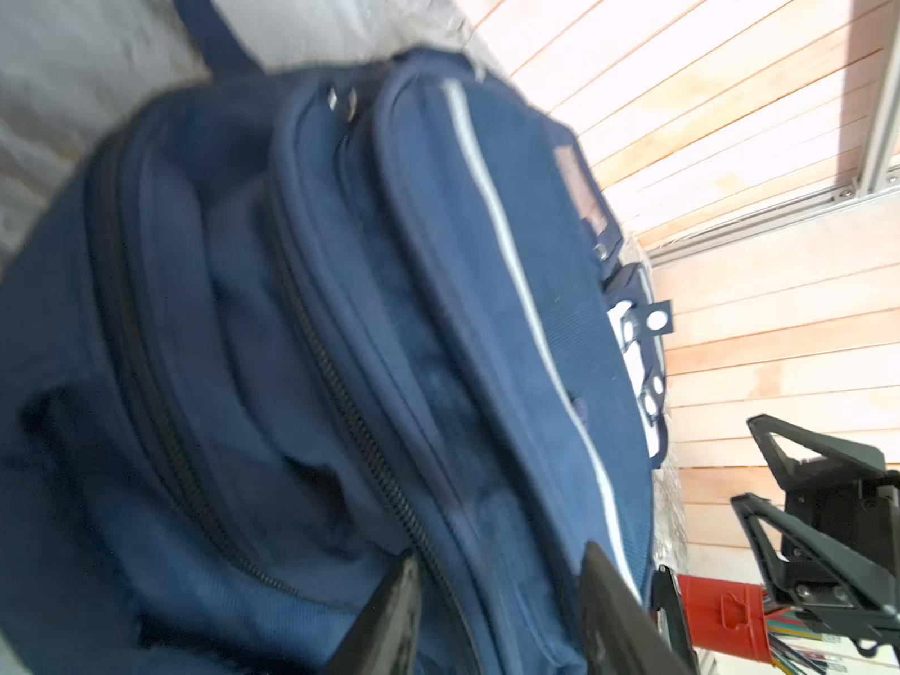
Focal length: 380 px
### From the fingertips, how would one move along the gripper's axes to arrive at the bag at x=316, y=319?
4 cm to the left, 5 cm up, 2 cm forward

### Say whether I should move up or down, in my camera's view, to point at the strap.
Up

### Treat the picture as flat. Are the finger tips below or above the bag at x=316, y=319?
Below

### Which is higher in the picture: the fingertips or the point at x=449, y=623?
The fingertips

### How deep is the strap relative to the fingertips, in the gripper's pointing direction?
~17 cm

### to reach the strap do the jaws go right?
No

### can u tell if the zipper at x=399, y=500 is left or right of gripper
Left

